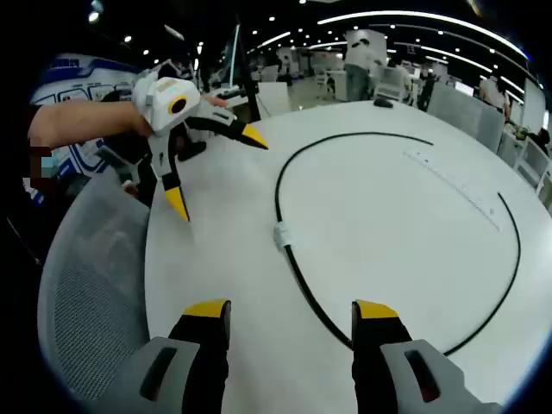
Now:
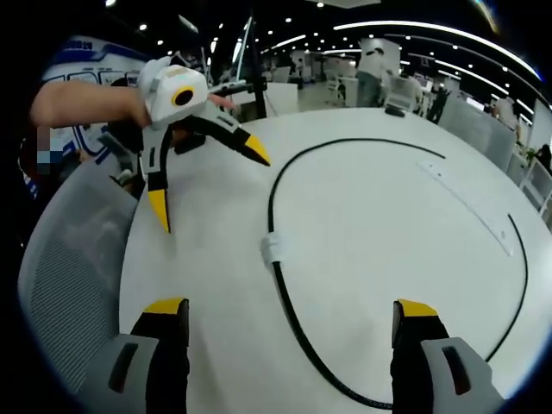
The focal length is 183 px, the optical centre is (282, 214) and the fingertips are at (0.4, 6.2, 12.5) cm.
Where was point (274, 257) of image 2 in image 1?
[285, 241]
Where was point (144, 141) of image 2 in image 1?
[151, 148]
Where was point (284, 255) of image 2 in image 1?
[292, 240]
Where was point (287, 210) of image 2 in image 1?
[292, 203]
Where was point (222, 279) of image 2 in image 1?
[242, 266]
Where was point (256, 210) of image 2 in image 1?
[264, 205]
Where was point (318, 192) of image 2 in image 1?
[318, 187]
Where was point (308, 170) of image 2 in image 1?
[307, 168]
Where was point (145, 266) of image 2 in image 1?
[166, 261]
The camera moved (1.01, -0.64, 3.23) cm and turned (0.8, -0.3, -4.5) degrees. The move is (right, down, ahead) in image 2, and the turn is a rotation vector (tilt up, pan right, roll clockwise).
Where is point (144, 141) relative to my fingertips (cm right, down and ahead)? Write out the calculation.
Match in image 1: (151, 148)
Lens distortion: too large to triangulate
Estimated depth: about 16.0 cm
Right of the camera: about -16.6 cm
Down from the camera: about -8.8 cm
Offset = (right, down, depth) - fingertips = (-16.6, -8.8, 16.0) - (0.4, 6.2, 12.5) = (-17.0, -15.0, 3.5) cm
Between the fingers? no
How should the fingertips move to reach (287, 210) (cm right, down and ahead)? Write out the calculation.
Match in image 1: (292, 203)
Lens distortion: small
Without the rotation = (292, 203) rotated by (-0.8, 0.3, 4.5) degrees = (294, 206)
Shift in x = 294 - 287 = 7 px, too small to triangulate
Estimated depth: about 24.0 cm
Right of the camera = (x - centre x) * depth / focal length = (287 - 282) * 24.0 / 183 = 0.7 cm
Down from the camera = (y - centre y) * depth / focal length = (210 - 214) * 24.0 / 183 = -0.5 cm
Offset = (right, down, depth) - fingertips = (0.7, -0.5, 24.0) - (0.4, 6.2, 12.5) = (0.3, -6.7, 11.5) cm
Between the fingers? no
